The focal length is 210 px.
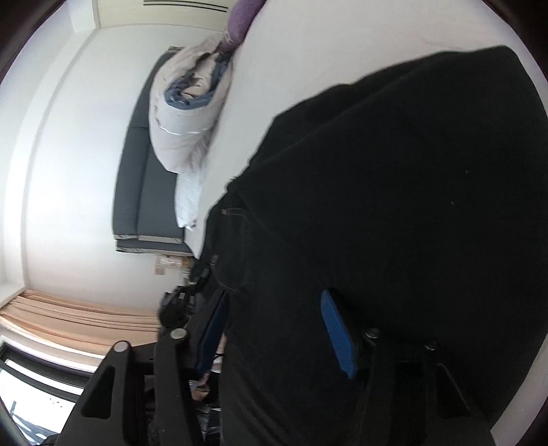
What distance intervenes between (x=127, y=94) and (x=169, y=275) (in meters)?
1.733

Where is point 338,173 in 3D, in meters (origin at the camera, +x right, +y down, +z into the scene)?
(0.039, -0.040, 0.119)

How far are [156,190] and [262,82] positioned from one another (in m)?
1.405

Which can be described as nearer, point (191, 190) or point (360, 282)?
point (360, 282)

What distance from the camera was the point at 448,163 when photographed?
66mm

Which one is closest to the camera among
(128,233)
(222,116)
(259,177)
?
(259,177)

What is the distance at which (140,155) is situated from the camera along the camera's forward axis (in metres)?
1.312

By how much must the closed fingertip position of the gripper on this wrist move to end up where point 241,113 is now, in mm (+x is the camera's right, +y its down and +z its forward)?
(-73, -315, 272)

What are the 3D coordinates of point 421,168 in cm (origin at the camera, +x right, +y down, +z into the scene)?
(7.2, -3.4, 8.0)

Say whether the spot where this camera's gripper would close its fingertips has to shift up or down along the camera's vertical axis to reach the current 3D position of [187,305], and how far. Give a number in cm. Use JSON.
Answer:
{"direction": "down", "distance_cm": 8.6}

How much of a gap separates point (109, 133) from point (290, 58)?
74.37 inches

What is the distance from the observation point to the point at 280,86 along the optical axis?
0.228 m

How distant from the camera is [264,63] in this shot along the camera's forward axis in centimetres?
30.1

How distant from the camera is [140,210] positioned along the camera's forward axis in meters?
1.365

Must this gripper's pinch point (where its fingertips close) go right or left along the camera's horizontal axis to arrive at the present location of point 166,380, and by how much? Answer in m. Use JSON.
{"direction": "left", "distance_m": 0.036}

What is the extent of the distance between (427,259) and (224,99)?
0.857 meters

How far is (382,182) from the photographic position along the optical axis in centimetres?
9.8

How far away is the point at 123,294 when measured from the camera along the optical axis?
1.423 meters

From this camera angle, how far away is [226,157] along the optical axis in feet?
1.586

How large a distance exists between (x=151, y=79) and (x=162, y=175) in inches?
39.27

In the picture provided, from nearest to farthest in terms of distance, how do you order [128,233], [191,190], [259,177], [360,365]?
[360,365] → [259,177] → [191,190] → [128,233]

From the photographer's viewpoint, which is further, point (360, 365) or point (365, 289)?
point (365, 289)

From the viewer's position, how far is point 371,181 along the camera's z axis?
0.104 m

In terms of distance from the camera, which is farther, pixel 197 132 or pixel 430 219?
pixel 197 132

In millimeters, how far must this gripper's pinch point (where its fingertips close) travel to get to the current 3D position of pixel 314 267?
35

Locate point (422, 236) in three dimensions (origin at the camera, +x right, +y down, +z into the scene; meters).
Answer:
(0.070, -0.001, 0.082)

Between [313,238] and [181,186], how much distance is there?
47.85 inches
